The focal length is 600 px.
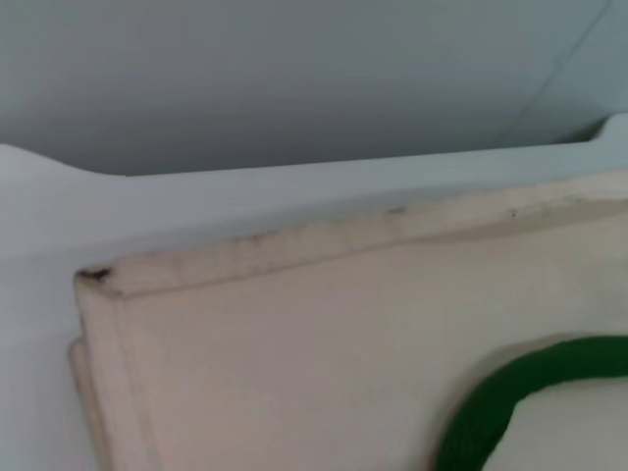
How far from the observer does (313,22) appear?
27.2cm

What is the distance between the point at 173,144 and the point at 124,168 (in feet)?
0.098

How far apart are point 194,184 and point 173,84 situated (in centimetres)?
4.9

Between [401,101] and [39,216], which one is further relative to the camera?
[401,101]

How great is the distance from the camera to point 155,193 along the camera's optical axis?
0.266 meters

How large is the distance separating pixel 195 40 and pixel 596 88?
0.259 meters

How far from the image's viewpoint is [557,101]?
0.379 meters

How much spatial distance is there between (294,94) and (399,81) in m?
0.058

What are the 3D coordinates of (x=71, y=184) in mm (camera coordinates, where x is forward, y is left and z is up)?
(256, 101, 23)

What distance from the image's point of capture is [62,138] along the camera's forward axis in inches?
11.41

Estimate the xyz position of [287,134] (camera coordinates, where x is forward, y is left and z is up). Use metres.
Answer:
(0.335, 0.011, 0.058)

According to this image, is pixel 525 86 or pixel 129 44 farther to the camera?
pixel 525 86

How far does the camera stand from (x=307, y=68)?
296 millimetres

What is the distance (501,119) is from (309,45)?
0.153m

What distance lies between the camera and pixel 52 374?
21.1cm

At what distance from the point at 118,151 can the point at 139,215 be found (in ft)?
0.215

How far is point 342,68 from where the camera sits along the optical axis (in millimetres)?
302

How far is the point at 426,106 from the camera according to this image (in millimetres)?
344

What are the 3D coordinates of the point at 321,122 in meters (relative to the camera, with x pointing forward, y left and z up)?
(0.333, -0.008, 0.065)

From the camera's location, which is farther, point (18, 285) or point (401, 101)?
point (401, 101)

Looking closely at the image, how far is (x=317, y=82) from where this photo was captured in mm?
306
